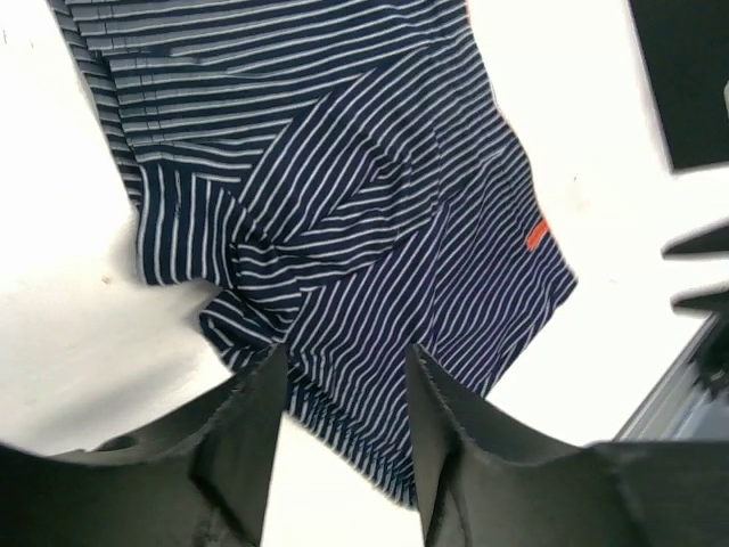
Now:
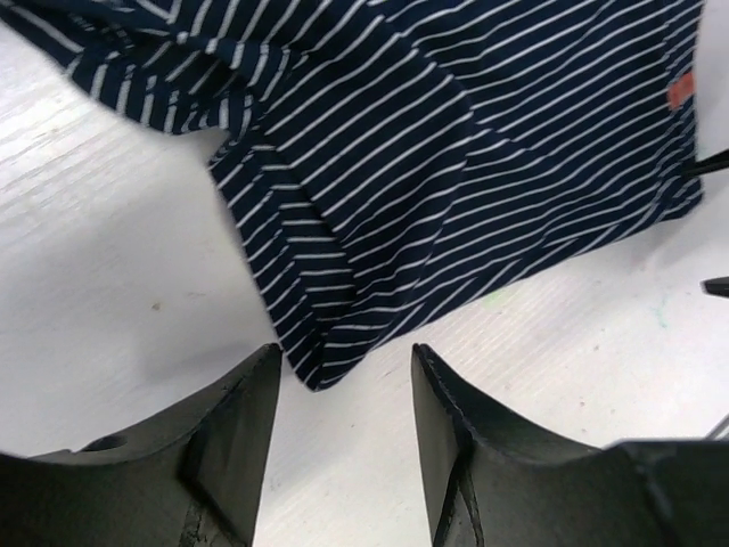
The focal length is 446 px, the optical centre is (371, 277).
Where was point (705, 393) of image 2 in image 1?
hidden
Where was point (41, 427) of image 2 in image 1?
out of view
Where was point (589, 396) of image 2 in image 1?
hidden
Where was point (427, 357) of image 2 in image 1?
on the gripper
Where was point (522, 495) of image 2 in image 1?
on the gripper
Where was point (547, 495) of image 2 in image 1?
on the gripper
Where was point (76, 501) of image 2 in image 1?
on the gripper
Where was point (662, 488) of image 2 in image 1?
on the gripper
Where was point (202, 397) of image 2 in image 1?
on the gripper
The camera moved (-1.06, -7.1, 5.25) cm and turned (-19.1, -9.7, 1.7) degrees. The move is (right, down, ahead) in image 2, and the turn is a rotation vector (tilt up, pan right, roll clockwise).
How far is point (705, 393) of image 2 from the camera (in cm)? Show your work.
Same point in image 1: hidden, so can't triangulate
Depth ≈ 31.5 cm
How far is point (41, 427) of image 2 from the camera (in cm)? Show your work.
Same point in image 1: out of view, so can't triangulate
Depth ≈ 14.1 cm
